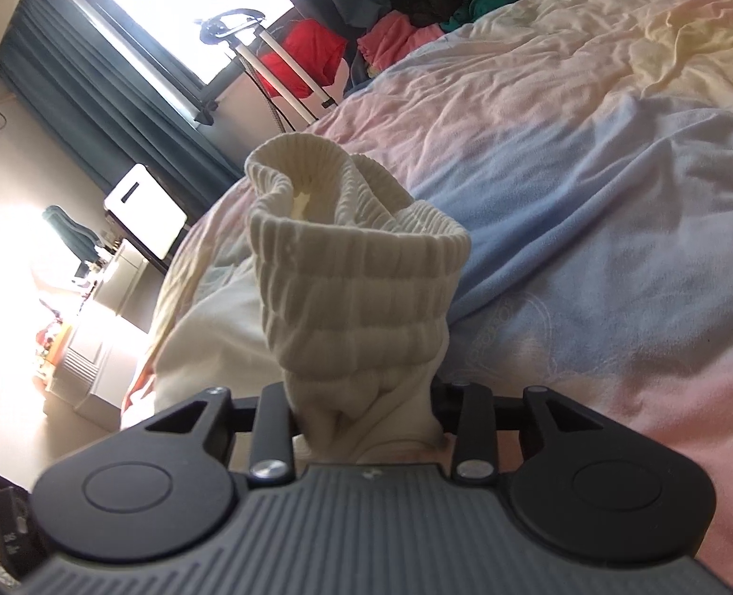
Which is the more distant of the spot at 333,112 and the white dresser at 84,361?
The white dresser at 84,361.
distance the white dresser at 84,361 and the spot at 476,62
144.4 cm.
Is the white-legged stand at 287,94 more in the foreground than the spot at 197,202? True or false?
True.
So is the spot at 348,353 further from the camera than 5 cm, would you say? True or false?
True.
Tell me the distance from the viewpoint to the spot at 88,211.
151.9 cm.
